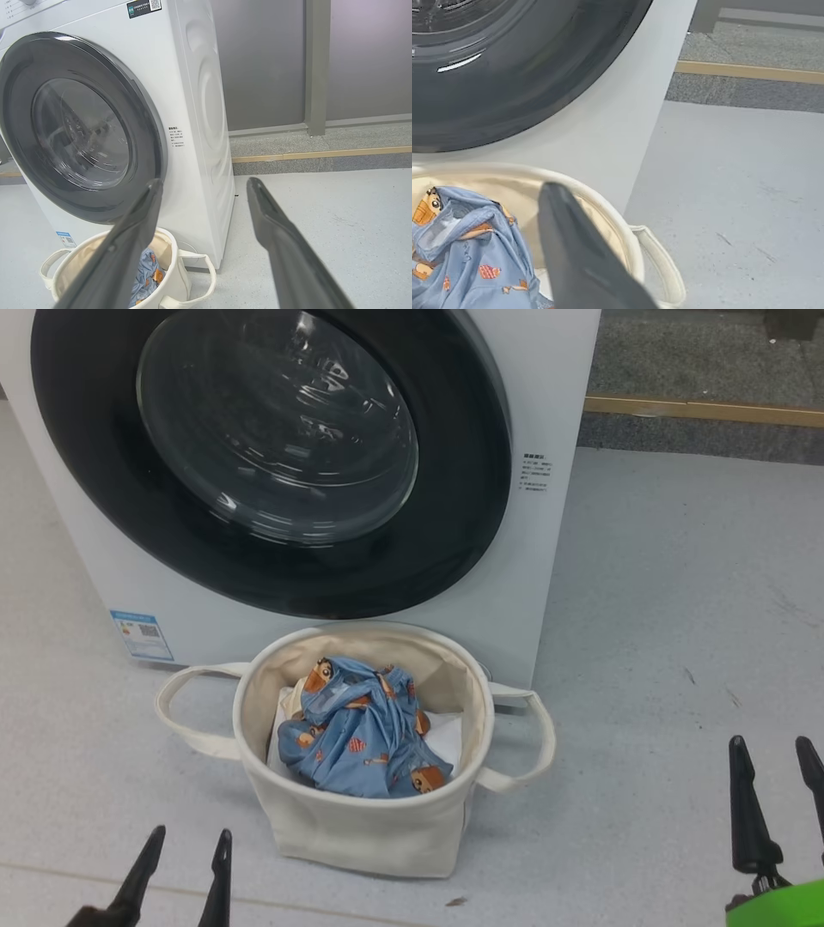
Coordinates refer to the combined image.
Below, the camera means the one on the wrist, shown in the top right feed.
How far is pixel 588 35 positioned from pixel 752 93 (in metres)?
1.004

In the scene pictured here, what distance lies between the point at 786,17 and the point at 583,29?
1.310m

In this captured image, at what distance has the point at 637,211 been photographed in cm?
93.1

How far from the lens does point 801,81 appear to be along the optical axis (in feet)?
4.720

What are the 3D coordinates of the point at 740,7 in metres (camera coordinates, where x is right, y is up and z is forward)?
(0.355, 0.446, 1.615)

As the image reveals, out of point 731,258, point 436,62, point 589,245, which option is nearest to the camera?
point 589,245

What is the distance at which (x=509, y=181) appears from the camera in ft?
1.982

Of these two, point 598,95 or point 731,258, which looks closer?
point 598,95

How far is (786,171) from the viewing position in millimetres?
1188

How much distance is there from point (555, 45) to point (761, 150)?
0.830 meters

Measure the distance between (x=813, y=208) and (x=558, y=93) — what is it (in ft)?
2.385

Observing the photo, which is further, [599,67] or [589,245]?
[599,67]

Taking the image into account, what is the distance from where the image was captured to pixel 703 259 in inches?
34.47

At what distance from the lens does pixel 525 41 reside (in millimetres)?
507

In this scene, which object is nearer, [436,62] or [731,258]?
[436,62]

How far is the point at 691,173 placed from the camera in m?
1.087

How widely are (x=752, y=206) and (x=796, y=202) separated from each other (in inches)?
4.12

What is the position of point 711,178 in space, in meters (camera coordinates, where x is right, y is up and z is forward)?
(0.181, -0.049, 1.091)

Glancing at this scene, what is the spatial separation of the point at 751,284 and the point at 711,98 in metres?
0.653

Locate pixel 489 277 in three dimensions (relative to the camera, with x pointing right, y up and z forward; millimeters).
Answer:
(-116, -116, 441)

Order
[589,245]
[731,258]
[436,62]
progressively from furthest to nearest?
[731,258]
[436,62]
[589,245]

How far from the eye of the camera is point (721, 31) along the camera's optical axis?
5.010 feet

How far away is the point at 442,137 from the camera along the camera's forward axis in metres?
0.526
